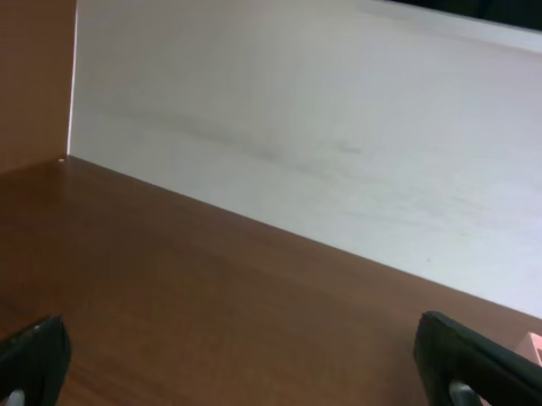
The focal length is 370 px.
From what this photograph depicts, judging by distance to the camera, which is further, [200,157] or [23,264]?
[200,157]

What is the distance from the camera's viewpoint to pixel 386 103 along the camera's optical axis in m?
0.56

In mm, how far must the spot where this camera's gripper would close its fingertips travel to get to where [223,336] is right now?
310

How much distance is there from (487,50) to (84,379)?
1.990 feet

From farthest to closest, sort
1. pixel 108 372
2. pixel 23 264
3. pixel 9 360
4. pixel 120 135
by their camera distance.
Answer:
pixel 120 135
pixel 23 264
pixel 108 372
pixel 9 360

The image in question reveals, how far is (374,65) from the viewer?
543 mm

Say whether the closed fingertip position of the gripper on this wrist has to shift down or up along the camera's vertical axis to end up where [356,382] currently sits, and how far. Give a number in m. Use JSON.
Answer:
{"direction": "down", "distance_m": 0.148}

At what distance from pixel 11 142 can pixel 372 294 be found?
0.62 meters

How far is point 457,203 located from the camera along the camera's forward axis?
0.58 m

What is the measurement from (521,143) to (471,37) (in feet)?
0.53

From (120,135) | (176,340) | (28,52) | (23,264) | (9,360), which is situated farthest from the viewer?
(120,135)

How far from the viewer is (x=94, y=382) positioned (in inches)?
11.56

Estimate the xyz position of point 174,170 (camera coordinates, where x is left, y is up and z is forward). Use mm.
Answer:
(180, 60, 672)

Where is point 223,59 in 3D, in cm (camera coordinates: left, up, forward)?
(7.8, 23.3, 58.9)

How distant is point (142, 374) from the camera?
0.31 metres

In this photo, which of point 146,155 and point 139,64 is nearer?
point 139,64

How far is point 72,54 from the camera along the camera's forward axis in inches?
25.36

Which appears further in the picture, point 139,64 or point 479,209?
point 139,64

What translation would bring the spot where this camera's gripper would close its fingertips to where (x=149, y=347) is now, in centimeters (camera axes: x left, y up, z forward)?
(10.9, -10.5, 24.8)

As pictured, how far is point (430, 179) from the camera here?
576mm

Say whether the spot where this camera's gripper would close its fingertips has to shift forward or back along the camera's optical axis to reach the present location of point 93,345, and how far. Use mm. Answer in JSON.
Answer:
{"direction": "forward", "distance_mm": 232}

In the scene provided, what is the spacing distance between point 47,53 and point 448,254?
0.74m

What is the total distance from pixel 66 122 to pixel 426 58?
63.4 centimetres

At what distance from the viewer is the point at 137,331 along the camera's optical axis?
357 mm

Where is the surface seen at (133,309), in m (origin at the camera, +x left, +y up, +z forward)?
(0.147, -0.114, 0.381)

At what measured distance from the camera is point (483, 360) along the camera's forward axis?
0.07m

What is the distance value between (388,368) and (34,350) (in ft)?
1.32
